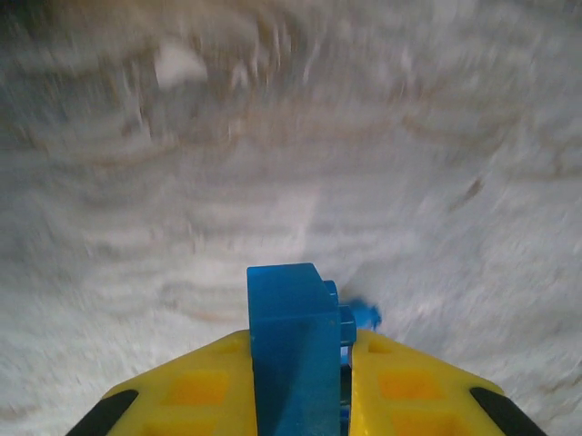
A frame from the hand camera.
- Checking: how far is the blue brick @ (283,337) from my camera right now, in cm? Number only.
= 7.6
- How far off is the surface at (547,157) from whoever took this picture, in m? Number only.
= 0.181
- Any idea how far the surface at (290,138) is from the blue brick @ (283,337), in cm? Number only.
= 10.7
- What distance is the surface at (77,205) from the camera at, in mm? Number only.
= 153
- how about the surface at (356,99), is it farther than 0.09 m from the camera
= yes
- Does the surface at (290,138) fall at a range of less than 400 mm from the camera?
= yes
